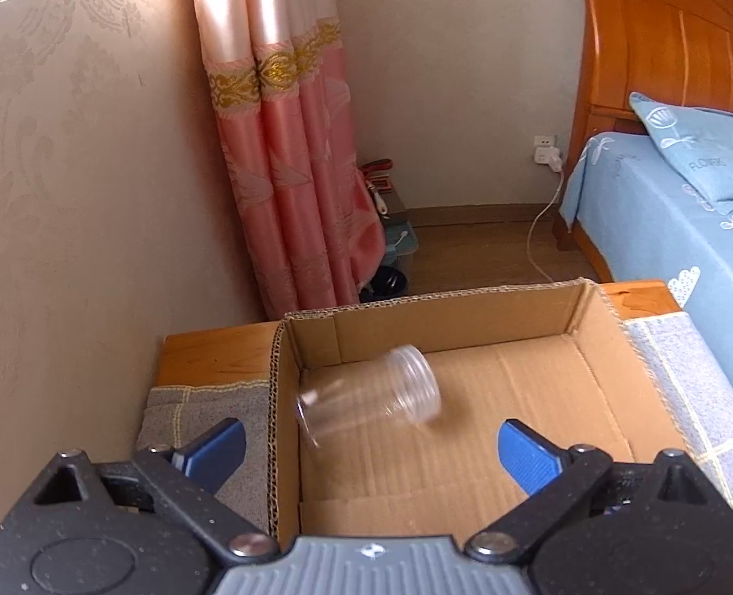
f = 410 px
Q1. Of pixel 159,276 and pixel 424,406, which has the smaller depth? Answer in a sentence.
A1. From the camera's viewpoint, the closer of pixel 159,276 and pixel 424,406 is pixel 424,406.

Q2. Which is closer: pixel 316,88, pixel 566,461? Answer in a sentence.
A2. Comparing pixel 316,88 and pixel 566,461, the smaller distance from the camera belongs to pixel 566,461.

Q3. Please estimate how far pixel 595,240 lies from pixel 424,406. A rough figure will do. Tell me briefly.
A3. Pixel 595,240 and pixel 424,406 sit about 1018 millimetres from each other.

